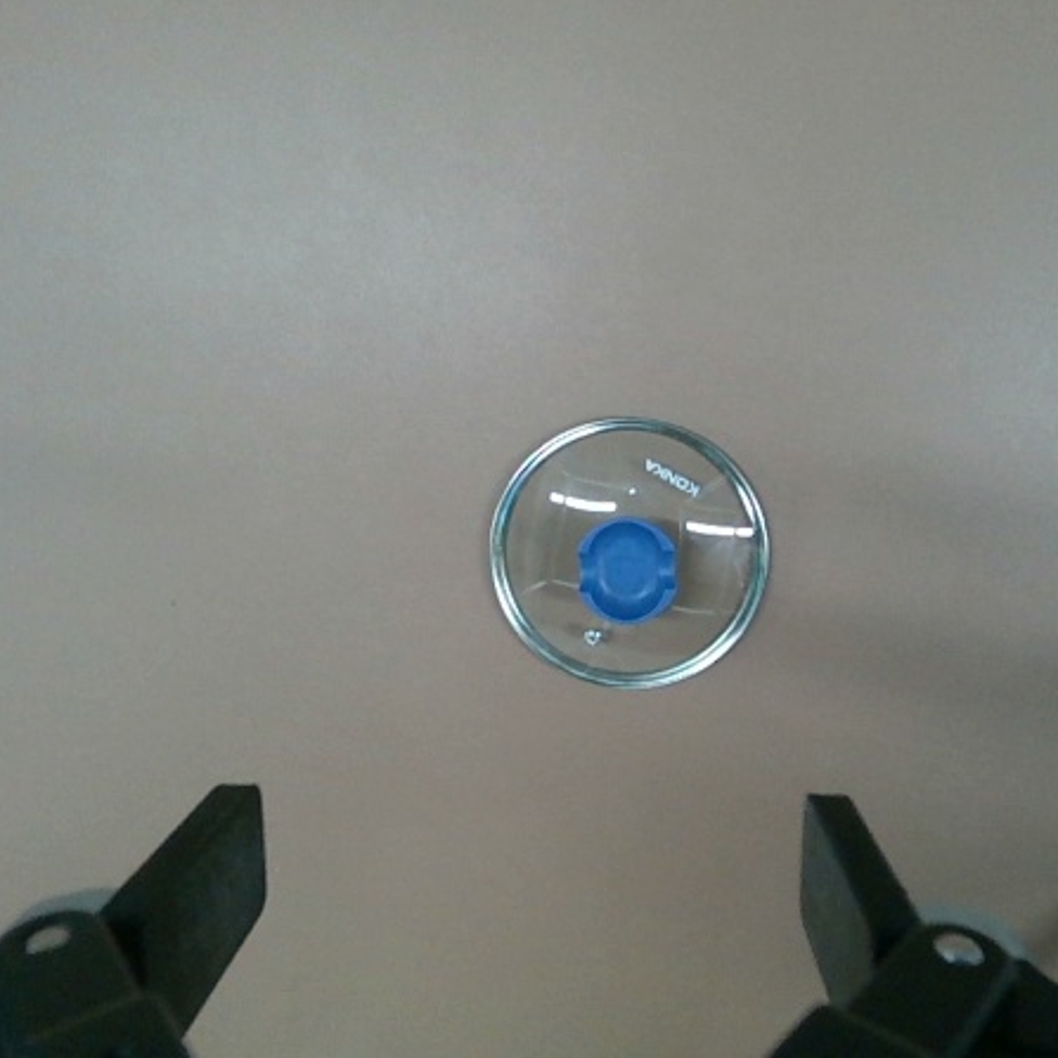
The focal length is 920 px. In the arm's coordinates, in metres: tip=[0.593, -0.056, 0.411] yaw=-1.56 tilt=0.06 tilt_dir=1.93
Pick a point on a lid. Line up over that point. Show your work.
Lid: at (633, 552)
Going straight down, the gripper lands at: (609, 540)
Error right in the picture ≈ 0.013 m
Error up in the picture ≈ -0.007 m
Picture right, in the arm's axes = (cos(yaw), sin(yaw)) = (cos(-1.56), sin(-1.56)) = (0.011, -1.000)
Picture up, in the arm's axes = (-sin(yaw), cos(yaw)) = (1.000, 0.011)
Move = error right * picture right + error up * picture up = 0.013 * (0.011, -1.000) + (-0.007) * (1.000, 0.011) = (-0.007, -0.013) m
New position = tip + move = (0.593, -0.056) + (-0.007, -0.013) = (0.586, -0.069) m
Length of the move = sqrt((-0.007)^2 + (-0.013)^2) = 0.015 m
Lined up before moving (within 0.02 m)? 0.015 < 0.02, so yes
